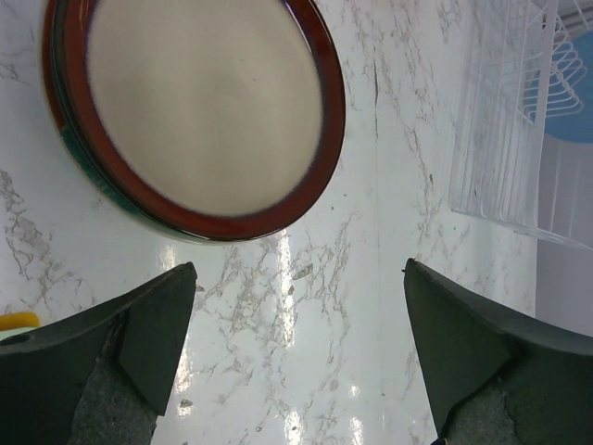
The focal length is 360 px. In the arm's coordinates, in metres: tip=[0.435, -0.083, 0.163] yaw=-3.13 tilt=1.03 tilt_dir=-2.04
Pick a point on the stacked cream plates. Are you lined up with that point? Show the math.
Stacked cream plates: at (204, 102)
Spot straight below the gripper: (174, 247)
Error right in the image ≈ 0.006 m
Error up in the image ≈ 0.098 m
Image right, in the arm's axes = (cos(yaw), sin(yaw)) = (cos(-3.13), sin(-3.13)) = (-1.000, -0.012)
Image up, in the arm's axes = (-sin(yaw), cos(yaw)) = (0.012, -1.000)
Move = error right * image right + error up * image up = 0.006 * (-1.000, -0.012) + 0.098 * (0.012, -1.000) = (-0.005, -0.098) m
New position = tip + move = (0.435, -0.083) + (-0.005, -0.098) = (0.430, -0.181) m
Distance to move = sqrt((-0.005)^2 + (-0.098)^2) = 0.098 m
Lined up (within 0.02 m)? 0.098 >= 0.02, so no
